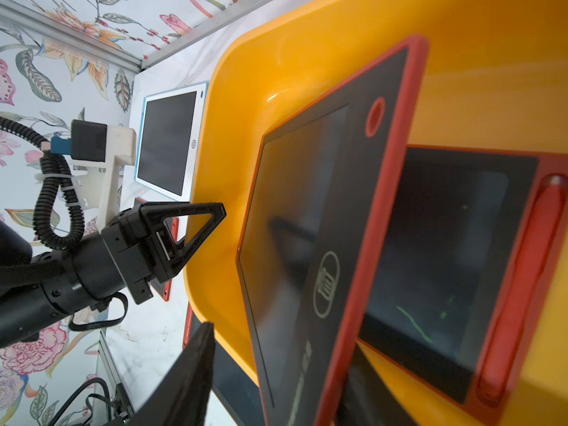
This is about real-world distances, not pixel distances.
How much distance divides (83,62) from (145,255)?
64.7 centimetres

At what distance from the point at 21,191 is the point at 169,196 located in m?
0.418

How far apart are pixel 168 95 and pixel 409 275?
489 millimetres

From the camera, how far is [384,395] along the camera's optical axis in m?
0.067

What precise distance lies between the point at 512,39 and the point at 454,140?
0.055 meters

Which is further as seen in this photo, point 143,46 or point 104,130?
point 143,46

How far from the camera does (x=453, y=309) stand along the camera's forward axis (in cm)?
15.7

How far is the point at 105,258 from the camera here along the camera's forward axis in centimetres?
18.7

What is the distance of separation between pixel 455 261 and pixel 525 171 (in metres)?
0.057

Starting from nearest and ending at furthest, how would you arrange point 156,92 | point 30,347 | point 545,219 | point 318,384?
point 318,384 → point 545,219 → point 156,92 → point 30,347

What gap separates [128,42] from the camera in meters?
0.524

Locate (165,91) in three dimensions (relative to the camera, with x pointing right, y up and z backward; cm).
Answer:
(-23.9, 22.9, -45.7)

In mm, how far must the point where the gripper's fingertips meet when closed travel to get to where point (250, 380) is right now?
227

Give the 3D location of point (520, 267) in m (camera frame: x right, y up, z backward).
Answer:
(0.125, -0.027, -0.139)

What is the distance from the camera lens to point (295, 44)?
19.3 centimetres

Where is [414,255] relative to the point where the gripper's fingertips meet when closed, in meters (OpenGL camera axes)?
(0.095, 0.021, -0.074)

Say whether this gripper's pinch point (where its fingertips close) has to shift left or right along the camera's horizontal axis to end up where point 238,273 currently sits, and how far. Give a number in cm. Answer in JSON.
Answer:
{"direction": "left", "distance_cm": 4.4}

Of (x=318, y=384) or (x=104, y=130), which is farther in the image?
(x=104, y=130)

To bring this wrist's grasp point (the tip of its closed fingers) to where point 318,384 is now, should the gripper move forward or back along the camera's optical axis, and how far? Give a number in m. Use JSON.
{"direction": "back", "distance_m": 0.027}

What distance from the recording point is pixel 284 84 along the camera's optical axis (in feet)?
0.799

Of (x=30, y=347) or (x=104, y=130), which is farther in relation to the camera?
(x=30, y=347)

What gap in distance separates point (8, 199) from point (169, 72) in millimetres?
474

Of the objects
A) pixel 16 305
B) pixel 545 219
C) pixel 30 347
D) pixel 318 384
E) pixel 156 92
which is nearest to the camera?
pixel 318 384

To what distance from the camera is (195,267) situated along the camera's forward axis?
0.241 m

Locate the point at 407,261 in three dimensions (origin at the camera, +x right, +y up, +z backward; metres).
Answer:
(0.084, -0.031, -0.172)

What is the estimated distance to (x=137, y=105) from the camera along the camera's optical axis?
566 mm

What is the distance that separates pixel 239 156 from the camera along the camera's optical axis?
267 millimetres
